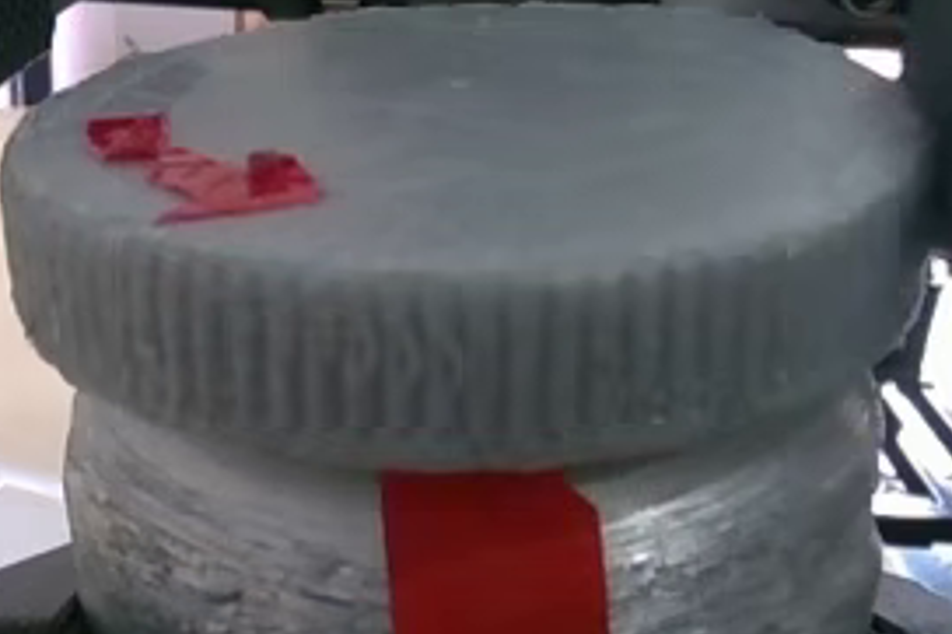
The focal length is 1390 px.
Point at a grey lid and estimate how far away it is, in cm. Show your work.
Position in the image: (498, 169)
Endpoints: (8, 238), (925, 238)
Size in the image = 925 − 8 = 917 px
Physical size ≈ 4.4 cm
Distance = focal length × physical size / size in the image = 1390 × 4.4 / 917 = 6.7 cm
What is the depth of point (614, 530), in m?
0.06
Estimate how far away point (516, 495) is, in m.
0.06
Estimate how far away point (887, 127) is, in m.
0.07
